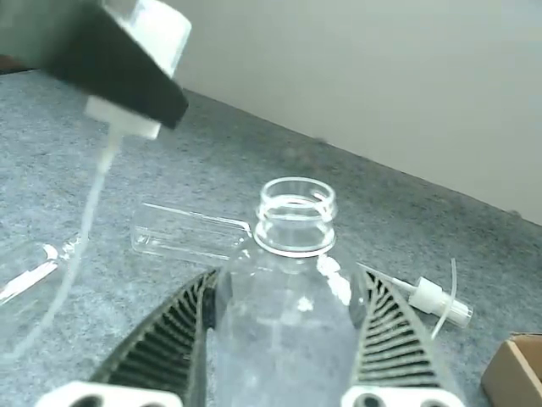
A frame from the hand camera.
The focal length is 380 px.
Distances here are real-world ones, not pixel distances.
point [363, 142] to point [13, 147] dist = 40.2cm
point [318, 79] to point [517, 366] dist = 38.5cm
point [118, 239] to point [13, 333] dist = 9.9cm
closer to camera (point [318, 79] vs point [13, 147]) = Point [13, 147]
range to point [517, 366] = 21.1cm
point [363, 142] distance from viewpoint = 49.3cm
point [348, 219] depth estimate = 37.9cm
